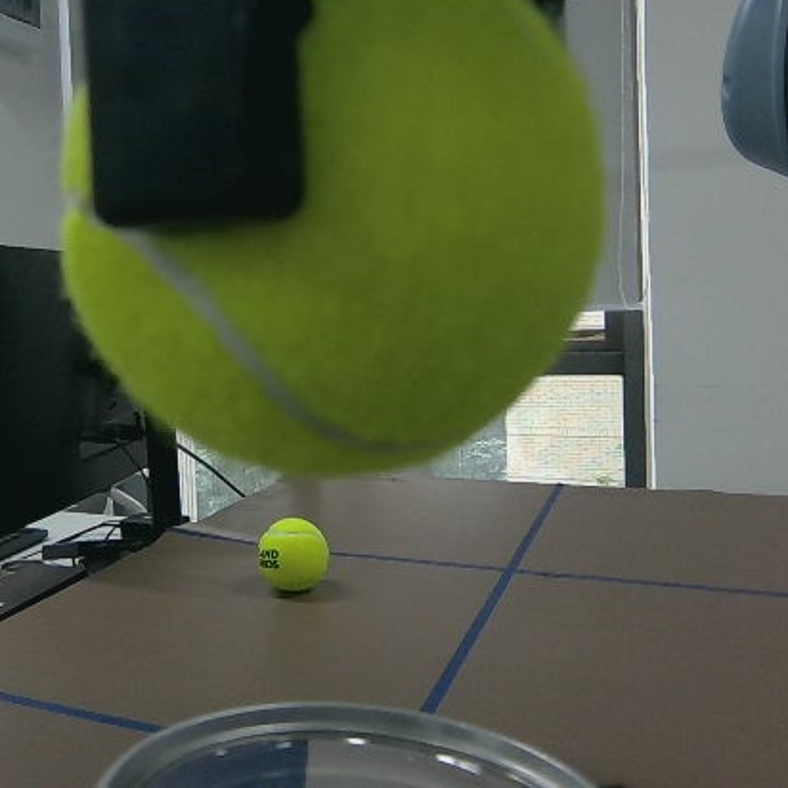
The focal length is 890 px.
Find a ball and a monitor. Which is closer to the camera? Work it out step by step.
Ball: at (295, 549), depth: about 83.7 cm
Monitor: at (65, 435), depth: about 109.0 cm
Compare the depths: 83.7 < 109.0
Answer: ball
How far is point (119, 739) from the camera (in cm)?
58.0
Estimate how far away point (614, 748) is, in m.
0.545
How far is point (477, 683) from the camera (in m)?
0.640
